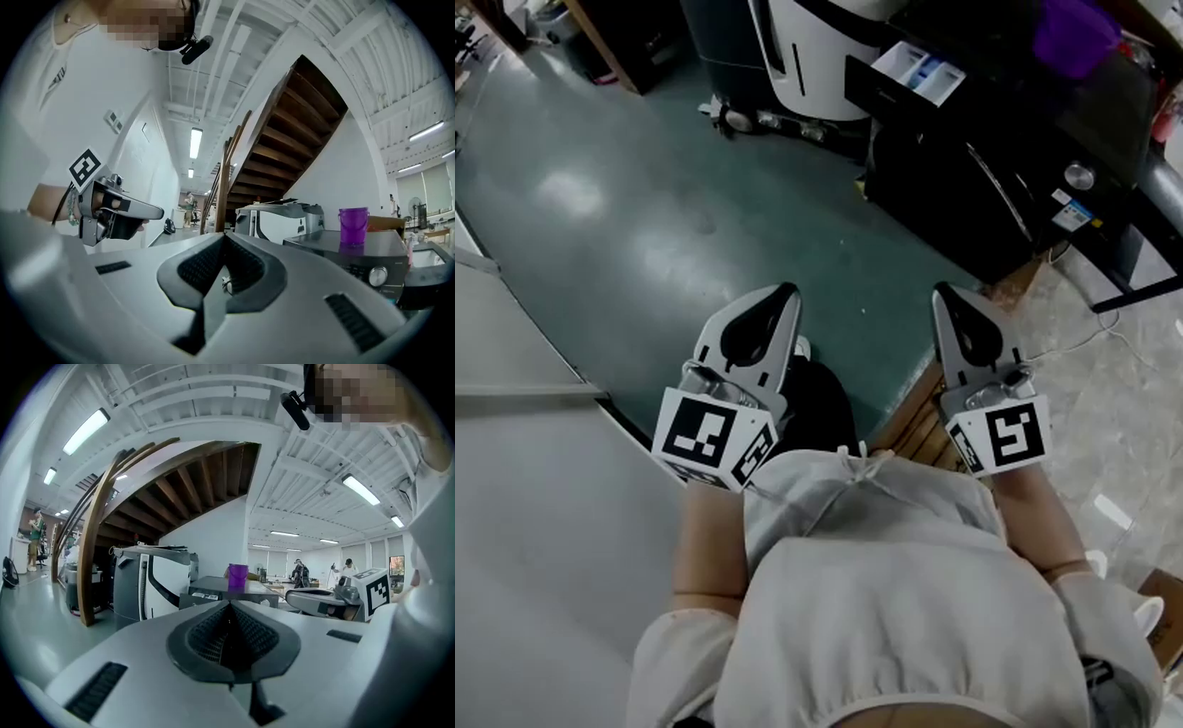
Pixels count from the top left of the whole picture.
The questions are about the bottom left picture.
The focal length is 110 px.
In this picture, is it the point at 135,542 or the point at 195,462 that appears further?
the point at 135,542

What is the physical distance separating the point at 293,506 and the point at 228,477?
1943mm

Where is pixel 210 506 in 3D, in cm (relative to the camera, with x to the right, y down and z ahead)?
(-35.2, -80.9, 212.0)

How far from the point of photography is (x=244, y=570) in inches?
32.39

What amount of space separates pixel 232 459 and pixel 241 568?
4.751 ft

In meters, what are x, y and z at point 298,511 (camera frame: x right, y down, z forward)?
(2.049, -0.972, 2.722)

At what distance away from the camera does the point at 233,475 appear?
5.257 ft

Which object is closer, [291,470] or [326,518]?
[291,470]

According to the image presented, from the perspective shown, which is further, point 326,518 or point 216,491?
point 326,518

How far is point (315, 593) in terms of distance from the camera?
0.18m

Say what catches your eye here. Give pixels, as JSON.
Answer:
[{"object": "wooden staircase", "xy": [105, 527]}]

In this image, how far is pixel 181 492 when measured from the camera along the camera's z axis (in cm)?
142.8

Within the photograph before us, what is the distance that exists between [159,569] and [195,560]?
93.8 centimetres

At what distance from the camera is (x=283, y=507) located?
267.9 centimetres

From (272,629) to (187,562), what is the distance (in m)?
1.05

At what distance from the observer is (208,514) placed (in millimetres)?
2146

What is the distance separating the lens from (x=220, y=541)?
6.856 ft

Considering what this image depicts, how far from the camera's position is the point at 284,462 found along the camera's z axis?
1.19 m
